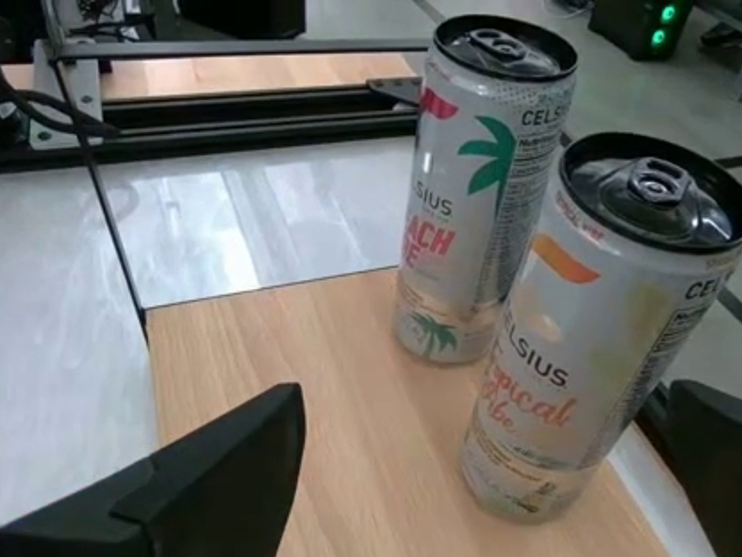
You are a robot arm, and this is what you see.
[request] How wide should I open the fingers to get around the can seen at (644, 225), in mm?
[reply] Close to 53 millimeters.
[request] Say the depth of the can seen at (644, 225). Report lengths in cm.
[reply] The depth is 15.2 centimeters.
